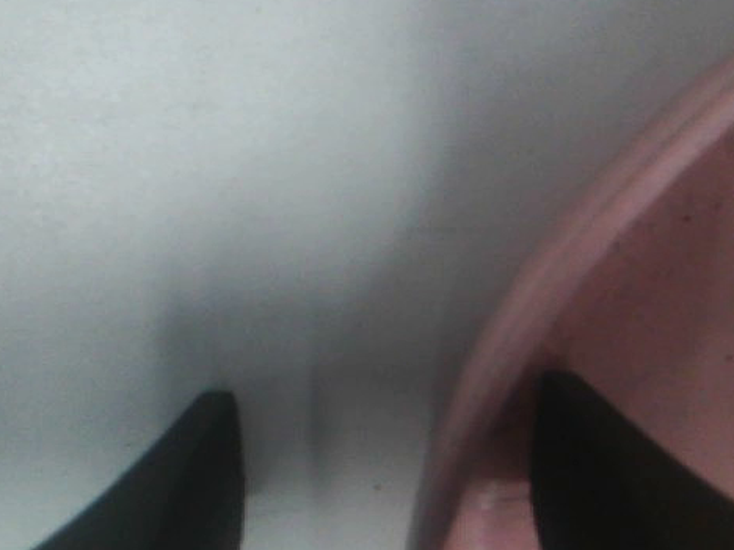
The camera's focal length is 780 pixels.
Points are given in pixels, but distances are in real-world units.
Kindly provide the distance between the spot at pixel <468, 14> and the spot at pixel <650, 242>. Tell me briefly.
Looks like 41 mm.
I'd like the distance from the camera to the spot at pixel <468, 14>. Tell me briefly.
107 mm or so.
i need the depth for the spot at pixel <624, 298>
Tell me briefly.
About 113 mm.
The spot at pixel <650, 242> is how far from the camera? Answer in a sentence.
The spot at pixel <650, 242> sits about 111 mm away.
